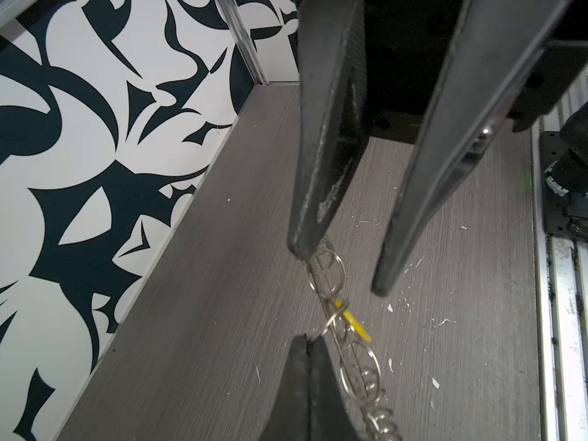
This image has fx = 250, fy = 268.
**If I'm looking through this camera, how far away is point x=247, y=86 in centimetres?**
80.5 cm

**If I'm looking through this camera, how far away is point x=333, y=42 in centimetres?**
7.3 cm

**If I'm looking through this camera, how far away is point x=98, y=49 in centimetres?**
45.7 cm

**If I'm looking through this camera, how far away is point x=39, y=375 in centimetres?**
47.8 cm

